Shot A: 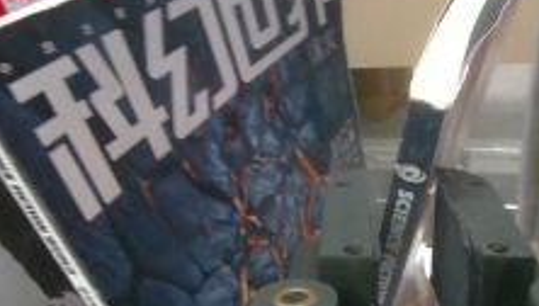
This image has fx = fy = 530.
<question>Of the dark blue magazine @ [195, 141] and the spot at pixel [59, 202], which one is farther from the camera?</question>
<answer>dark blue magazine @ [195, 141]</answer>
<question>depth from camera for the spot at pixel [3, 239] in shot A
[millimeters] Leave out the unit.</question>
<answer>220</answer>
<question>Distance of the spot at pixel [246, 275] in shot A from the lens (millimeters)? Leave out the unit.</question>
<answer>214</answer>
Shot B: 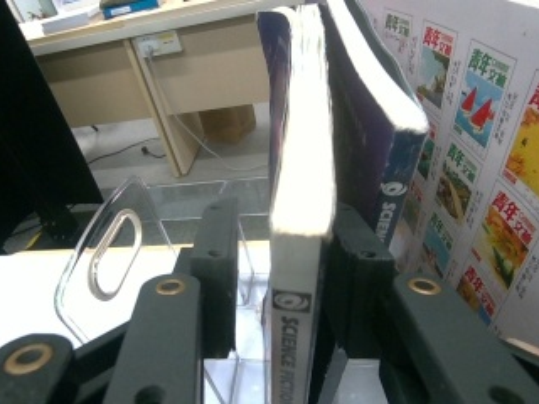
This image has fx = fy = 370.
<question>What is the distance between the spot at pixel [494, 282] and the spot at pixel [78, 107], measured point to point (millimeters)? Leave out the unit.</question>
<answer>1816</answer>
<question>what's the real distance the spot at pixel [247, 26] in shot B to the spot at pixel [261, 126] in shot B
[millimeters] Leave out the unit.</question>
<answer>767</answer>
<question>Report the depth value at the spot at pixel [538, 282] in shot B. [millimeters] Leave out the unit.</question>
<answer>110</answer>
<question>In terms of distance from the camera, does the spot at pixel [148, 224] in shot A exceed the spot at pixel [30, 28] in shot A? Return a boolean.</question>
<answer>true</answer>
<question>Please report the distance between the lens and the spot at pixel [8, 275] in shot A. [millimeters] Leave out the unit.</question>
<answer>221</answer>
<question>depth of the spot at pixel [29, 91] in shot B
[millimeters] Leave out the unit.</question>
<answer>1152</answer>
